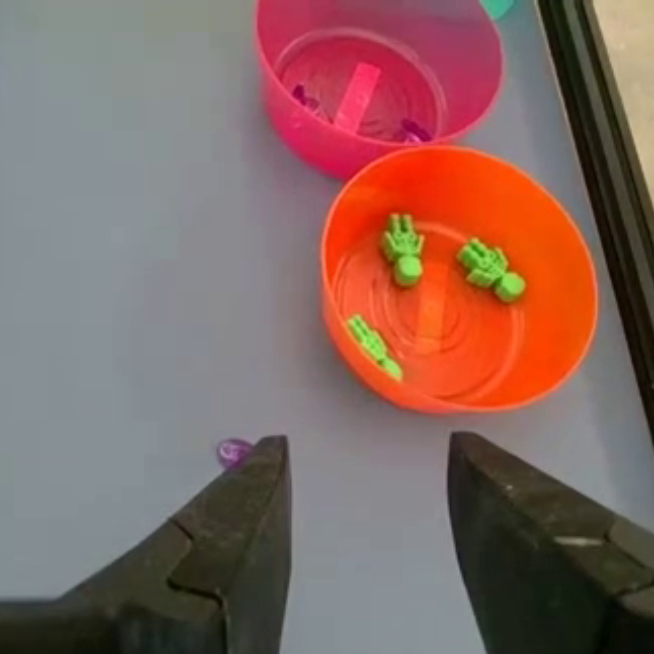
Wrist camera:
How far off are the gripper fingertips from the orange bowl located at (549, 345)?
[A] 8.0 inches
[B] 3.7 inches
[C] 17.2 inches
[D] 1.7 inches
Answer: [A] 8.0 inches
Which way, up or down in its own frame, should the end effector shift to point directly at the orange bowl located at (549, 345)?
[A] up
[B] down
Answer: [B] down
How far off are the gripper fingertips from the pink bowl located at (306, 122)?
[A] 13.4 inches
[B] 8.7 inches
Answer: [B] 8.7 inches
